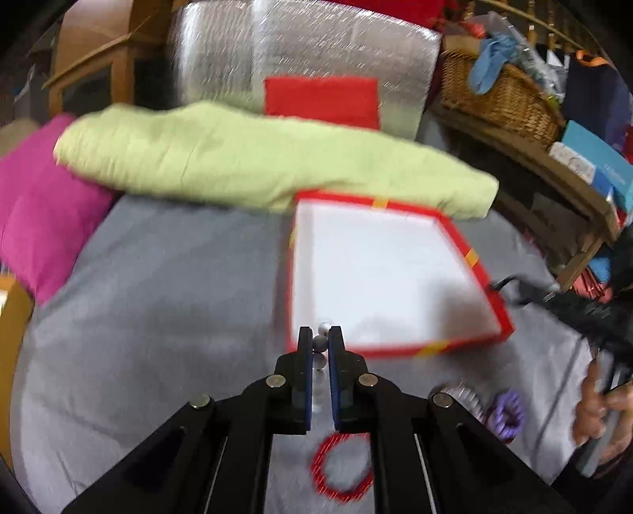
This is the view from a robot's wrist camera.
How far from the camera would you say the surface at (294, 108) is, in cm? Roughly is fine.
68 cm.

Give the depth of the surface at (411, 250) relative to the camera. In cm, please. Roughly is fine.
33 cm.

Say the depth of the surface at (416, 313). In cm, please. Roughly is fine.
25 cm.

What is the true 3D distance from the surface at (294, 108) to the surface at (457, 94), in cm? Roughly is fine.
55 cm.

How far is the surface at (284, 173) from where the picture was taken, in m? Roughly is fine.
0.32 m.

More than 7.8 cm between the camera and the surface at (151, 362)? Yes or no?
Yes.

